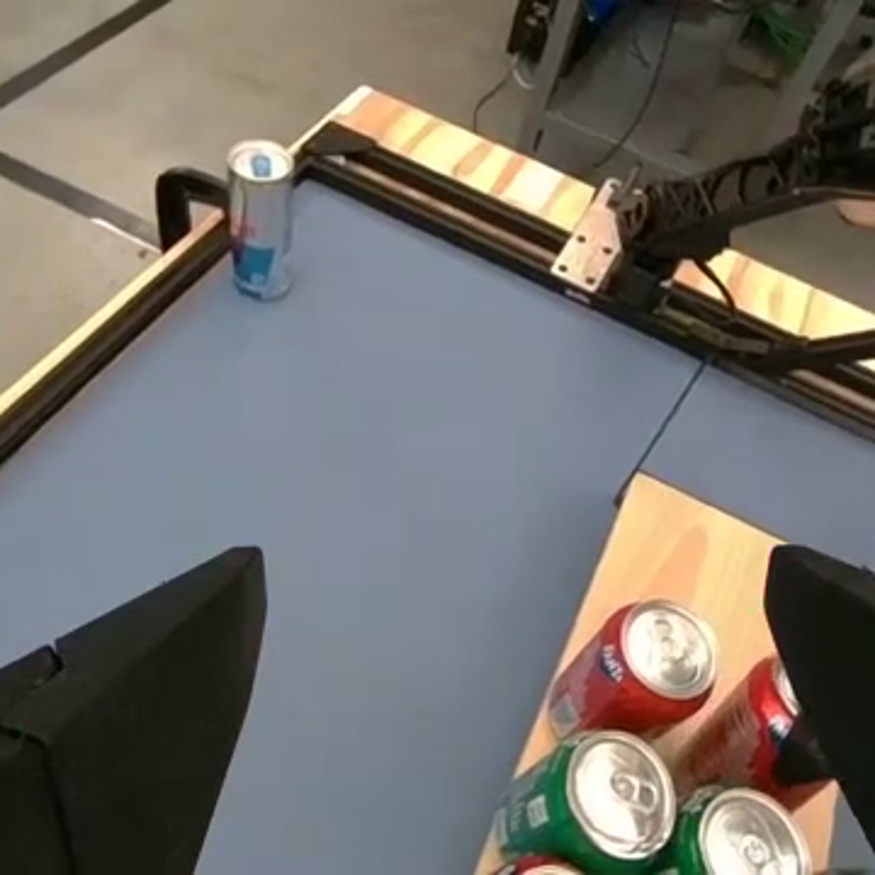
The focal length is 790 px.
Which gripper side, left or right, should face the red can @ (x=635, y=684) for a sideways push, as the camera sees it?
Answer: Right
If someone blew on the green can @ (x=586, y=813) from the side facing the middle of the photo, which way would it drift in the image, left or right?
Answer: Right
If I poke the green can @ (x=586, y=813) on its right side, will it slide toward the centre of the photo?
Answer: Yes
